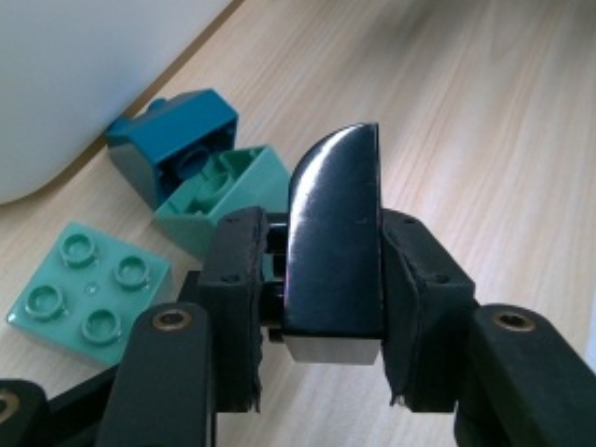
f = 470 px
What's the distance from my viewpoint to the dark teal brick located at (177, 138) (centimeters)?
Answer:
Around 13.3 cm.
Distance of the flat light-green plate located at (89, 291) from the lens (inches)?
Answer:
Around 4.7 in.
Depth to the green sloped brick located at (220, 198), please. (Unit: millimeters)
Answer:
Around 137 mm.
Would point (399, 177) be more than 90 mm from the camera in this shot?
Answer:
Yes.
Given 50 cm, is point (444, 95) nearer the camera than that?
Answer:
Yes.
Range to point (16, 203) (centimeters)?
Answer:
Around 14.7 cm.
